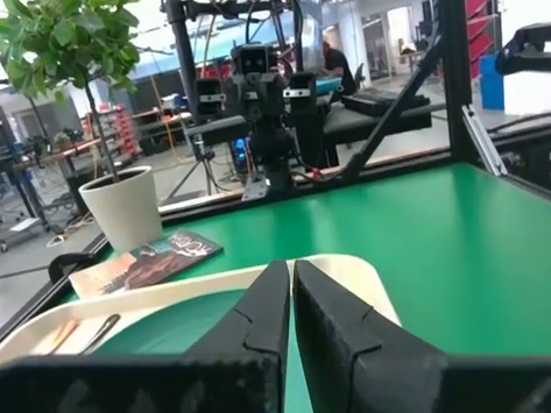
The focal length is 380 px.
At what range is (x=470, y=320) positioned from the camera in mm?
339

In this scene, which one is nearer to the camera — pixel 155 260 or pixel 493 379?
pixel 493 379

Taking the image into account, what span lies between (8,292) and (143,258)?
309.7 cm

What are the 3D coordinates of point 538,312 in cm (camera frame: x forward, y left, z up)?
(32.9, -22.4, -9.0)

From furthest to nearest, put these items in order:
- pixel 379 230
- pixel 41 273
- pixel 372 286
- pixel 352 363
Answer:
pixel 41 273
pixel 379 230
pixel 372 286
pixel 352 363

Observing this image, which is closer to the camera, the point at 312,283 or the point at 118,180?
the point at 312,283

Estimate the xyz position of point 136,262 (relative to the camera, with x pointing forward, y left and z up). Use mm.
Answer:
(643, 242, -97)

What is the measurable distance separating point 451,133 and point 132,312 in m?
0.659

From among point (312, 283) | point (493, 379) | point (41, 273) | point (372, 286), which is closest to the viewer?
point (493, 379)

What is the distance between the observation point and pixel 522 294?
13.90 inches

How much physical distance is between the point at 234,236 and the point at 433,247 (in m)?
0.332

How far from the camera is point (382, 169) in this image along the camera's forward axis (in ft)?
2.445

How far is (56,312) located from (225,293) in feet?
0.887

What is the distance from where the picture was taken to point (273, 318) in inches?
2.75

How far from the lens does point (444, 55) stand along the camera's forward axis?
0.708 metres

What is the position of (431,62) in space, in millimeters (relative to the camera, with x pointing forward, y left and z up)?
(725, -293, 272)

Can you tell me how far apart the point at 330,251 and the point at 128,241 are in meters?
0.386

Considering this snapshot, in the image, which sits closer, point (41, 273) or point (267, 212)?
point (267, 212)

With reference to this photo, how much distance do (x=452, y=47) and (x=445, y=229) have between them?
392 mm

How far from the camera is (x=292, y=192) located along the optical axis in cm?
76.4

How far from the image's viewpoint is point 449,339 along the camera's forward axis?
327mm

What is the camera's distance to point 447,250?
45.3 cm

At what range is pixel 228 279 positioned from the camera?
47.7cm
